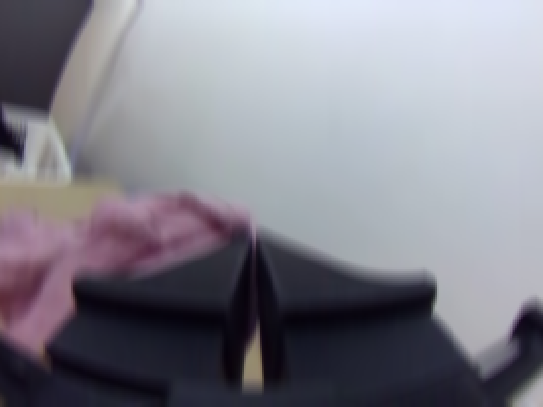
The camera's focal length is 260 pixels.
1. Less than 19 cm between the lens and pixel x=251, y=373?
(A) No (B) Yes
A
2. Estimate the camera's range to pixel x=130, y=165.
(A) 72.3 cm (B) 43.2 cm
A
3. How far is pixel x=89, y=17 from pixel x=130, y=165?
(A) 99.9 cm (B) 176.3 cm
A
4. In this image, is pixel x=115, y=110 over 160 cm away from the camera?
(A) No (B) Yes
A
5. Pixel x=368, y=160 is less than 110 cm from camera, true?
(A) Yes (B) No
A
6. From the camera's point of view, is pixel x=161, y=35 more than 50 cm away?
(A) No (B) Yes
B
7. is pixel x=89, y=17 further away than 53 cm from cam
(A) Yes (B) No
A
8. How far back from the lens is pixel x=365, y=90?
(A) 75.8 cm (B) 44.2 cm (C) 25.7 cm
B
